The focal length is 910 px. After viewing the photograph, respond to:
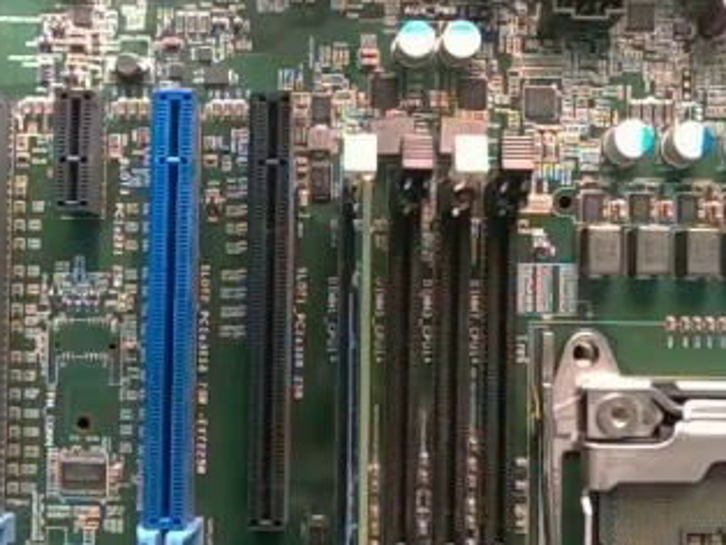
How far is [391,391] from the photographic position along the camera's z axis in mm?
194

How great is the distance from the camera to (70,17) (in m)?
0.196

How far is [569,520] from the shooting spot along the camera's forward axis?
193mm

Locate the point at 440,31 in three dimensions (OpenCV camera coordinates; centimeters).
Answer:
(1.7, -5.2, 19.9)

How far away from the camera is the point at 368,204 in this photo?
18.3 centimetres

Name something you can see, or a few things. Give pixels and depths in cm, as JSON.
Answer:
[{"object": "ram", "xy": [366, 393], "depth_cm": 18.9}]

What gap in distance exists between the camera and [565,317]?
0.197 meters

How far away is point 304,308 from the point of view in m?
0.195

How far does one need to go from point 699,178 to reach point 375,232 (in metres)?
0.071

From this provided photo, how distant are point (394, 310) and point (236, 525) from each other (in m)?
0.057

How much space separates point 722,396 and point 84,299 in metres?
0.137

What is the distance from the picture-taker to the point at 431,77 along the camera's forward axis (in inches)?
7.83

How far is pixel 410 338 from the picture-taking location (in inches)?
7.62

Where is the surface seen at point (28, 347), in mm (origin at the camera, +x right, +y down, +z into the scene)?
(-72, 16, 192)

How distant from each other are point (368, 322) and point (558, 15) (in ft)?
0.246
